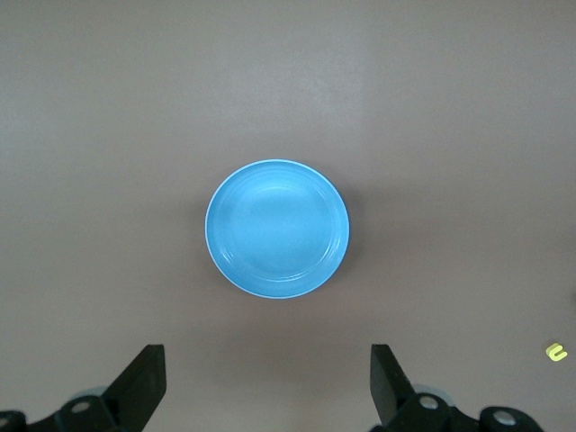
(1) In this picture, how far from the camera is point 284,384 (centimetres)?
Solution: 56.1 centimetres
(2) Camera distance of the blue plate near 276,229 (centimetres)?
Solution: 50.1 centimetres
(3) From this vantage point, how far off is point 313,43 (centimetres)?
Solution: 45.1 centimetres
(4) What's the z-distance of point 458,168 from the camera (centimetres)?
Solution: 48.2 centimetres
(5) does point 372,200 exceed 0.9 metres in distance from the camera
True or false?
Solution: False
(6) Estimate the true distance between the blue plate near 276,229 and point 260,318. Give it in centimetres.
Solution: 14.5 centimetres
